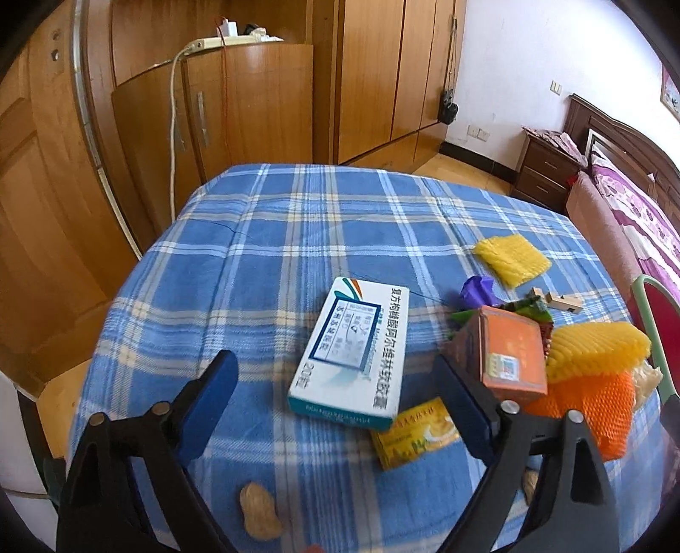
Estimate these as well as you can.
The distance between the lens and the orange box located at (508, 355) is 0.100 m.
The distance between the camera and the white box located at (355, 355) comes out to 0.123 m.
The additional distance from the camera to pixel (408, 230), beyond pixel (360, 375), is 0.125 m.
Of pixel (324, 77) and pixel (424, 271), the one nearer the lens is pixel (424, 271).
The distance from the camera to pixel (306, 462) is 0.110 m.
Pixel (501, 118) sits 1.412 m from the camera.
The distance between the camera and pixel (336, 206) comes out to 0.258 m.
